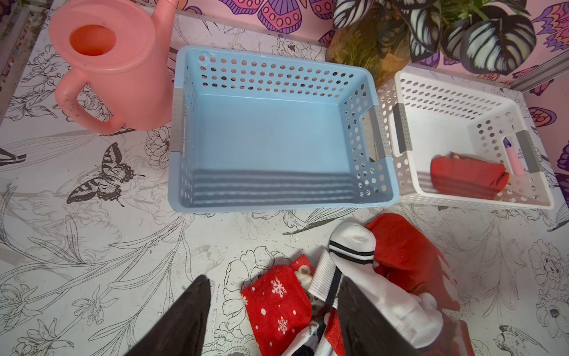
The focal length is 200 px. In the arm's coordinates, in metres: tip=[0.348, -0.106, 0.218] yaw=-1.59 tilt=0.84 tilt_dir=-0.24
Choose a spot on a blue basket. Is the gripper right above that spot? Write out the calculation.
Blue basket: pixel (269, 147)
Going straight down, the gripper lands at: (240, 262)
Gap right in the picture ≈ 0.040 m
Gap up in the picture ≈ 0.170 m
Picture right, in the arm's axes = (cos(yaw), sin(yaw)) = (cos(-1.59), sin(-1.59)) = (-0.019, -1.000)
Picture up, in the arm's axes = (-sin(yaw), cos(yaw)) = (1.000, -0.019)
Move = gap right · picture right + gap up · picture up = 0.040 · (-0.019, -1.000) + 0.170 · (1.000, -0.019) = (0.169, -0.043) m
Target = tip + move = (0.348, -0.106) + (0.169, -0.043) = (0.517, -0.149) m
Length of the move = √(0.169² + (-0.043)²) = 0.174 m
Lined up (within 0.02 m)? 0.174 ≥ 0.02, so no
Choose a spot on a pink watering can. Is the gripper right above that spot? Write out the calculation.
Pink watering can: pixel (113, 42)
Going straight down, the gripper lands at: (240, 262)
Gap right in the picture ≈ -0.157 m
Gap up in the picture ≈ 0.214 m
Picture right, in the arm's axes = (cos(yaw), sin(yaw)) = (cos(-1.59), sin(-1.59)) = (-0.019, -1.000)
Picture up, in the arm's axes = (-sin(yaw), cos(yaw)) = (1.000, -0.019)
Move = gap right · picture right + gap up · picture up = -0.157 · (-0.019, -1.000) + 0.214 · (1.000, -0.019) = (0.217, 0.153) m
Target = tip + move = (0.348, -0.106) + (0.217, 0.153) = (0.565, 0.047) m
Length of the move = √(0.217² + 0.153²) = 0.266 m
Lined up (within 0.02 m)? 0.266 ≥ 0.02, so no
